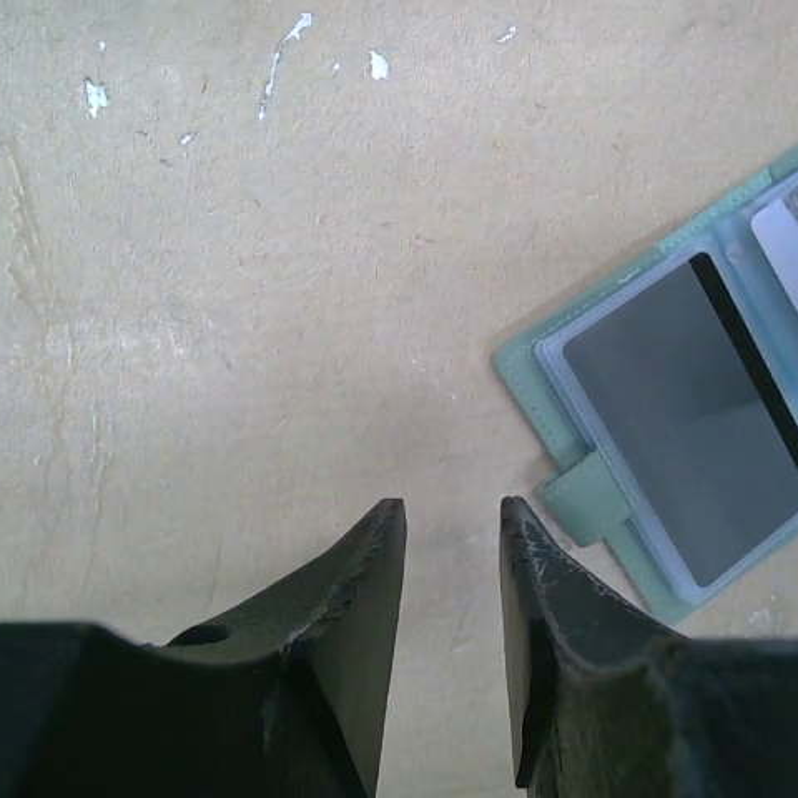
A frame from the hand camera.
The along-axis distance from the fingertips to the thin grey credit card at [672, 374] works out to 5 centimeters.
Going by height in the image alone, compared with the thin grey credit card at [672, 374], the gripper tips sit lower.
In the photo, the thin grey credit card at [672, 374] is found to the right of the gripper.
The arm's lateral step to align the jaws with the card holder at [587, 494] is 4 centimeters to the right.
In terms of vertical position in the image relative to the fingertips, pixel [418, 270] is further up.
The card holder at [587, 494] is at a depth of 19 centimeters.
